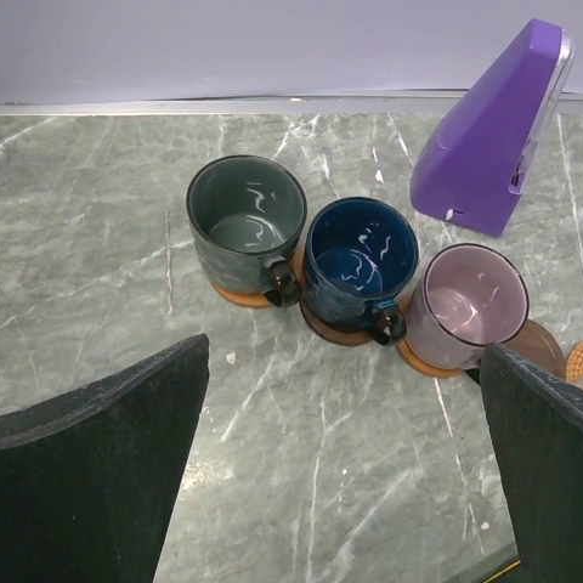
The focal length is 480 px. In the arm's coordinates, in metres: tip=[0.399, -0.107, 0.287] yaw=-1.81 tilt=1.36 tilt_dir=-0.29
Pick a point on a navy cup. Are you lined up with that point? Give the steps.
Navy cup: pixel (360, 261)
Spot straight below the gripper: (280, 465)
Gap right in the image: about 0.056 m
Gap up in the image: about 0.183 m
Image right, in the arm's axes = (cos(yaw), sin(yaw)) = (cos(-1.81), sin(-1.81)) = (-0.237, -0.972)
Image up, in the arm's axes = (-sin(yaw), cos(yaw)) = (0.972, -0.237)
Move = gap right * image right + gap up * image up = 0.056 * (-0.237, -0.972) + 0.183 * (0.972, -0.237) = (0.165, -0.098) m
Goal = tip + move = (0.399, -0.107) + (0.165, -0.098) = (0.564, -0.205) m
Length of the move = sqrt(0.165^2 + (-0.098)^2) = 0.192 m
Lined up (within 0.02 m)? 0.192 >= 0.02, so no
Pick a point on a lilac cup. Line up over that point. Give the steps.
Lilac cup: pixel (470, 298)
Spot straight below the gripper: (280, 465)
Gap right in the image: about 0.163 m
Gap up in the image: about 0.154 m
Image right, in the arm's axes = (cos(yaw), sin(yaw)) = (cos(-1.81), sin(-1.81)) = (-0.237, -0.972)
Image up, in the arm's axes = (-sin(yaw), cos(yaw)) = (0.972, -0.237)
Move = gap right * image right + gap up * image up = 0.163 * (-0.237, -0.972) + 0.154 * (0.972, -0.237) = (0.111, -0.195) m
Goal = tip + move = (0.399, -0.107) + (0.111, -0.195) = (0.510, -0.302) m
Length of the move = sqrt(0.111^2 + (-0.195)^2) = 0.224 m
Lined up to begin with (within 0.02 m)? 0.224 >= 0.02, so no
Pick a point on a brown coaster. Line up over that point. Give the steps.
Brown coaster: pixel (532, 343)
Spot straight below the gripper: (280, 465)
Gap right in the image: about 0.236 m
Gap up in the image: about 0.124 m
Image right, in the arm's axes = (cos(yaw), sin(yaw)) = (cos(-1.81), sin(-1.81)) = (-0.237, -0.972)
Image up, in the arm's axes = (-sin(yaw), cos(yaw)) = (0.972, -0.237)
Move = gap right * image right + gap up * image up = 0.236 * (-0.237, -0.972) + 0.124 * (0.972, -0.237) = (0.065, -0.259) m
Goal = tip + move = (0.399, -0.107) + (0.065, -0.259) = (0.464, -0.366) m
Length of the move = sqrt(0.065^2 + (-0.259)^2) = 0.267 m
Lined up to begin with (within 0.02 m)? 0.267 >= 0.02, so no
